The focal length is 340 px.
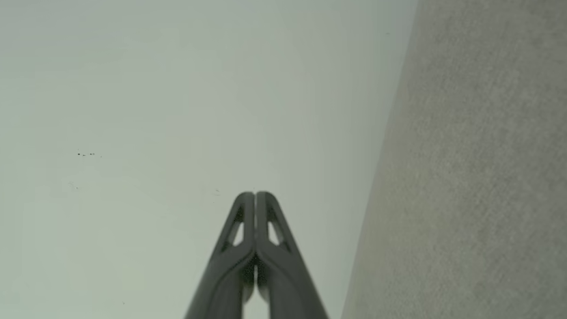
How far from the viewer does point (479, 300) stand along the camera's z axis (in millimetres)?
206

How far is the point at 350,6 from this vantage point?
1.700ft

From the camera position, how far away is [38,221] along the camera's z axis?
2.154 feet

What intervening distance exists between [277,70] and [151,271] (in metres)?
0.546

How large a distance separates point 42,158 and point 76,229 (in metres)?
0.176

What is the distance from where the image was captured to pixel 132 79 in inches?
21.54

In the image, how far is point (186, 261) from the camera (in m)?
0.745

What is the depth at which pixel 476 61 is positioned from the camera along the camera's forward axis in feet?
0.718

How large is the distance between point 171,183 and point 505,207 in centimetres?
57.3

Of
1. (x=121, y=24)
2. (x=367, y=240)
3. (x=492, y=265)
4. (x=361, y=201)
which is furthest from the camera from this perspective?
(x=361, y=201)

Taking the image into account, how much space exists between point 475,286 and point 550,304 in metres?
0.053

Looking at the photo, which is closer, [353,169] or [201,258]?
[353,169]

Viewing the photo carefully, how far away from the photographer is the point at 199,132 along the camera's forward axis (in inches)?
23.61

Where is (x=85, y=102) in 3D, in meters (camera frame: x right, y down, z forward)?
(-0.345, -0.101, 0.555)

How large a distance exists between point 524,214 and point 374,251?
230mm

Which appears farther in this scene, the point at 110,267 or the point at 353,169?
the point at 110,267

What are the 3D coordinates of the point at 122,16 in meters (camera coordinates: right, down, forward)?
(-0.247, -0.220, 0.502)

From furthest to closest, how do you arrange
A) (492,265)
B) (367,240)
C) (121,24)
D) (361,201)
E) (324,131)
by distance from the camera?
(361,201) → (324,131) → (121,24) → (367,240) → (492,265)

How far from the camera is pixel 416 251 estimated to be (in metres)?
0.287

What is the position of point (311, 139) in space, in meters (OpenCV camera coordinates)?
(0.049, -0.036, 0.620)

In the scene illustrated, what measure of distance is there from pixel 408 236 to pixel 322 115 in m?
0.332

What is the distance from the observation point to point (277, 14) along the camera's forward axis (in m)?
0.518

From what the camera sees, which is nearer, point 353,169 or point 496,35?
point 496,35
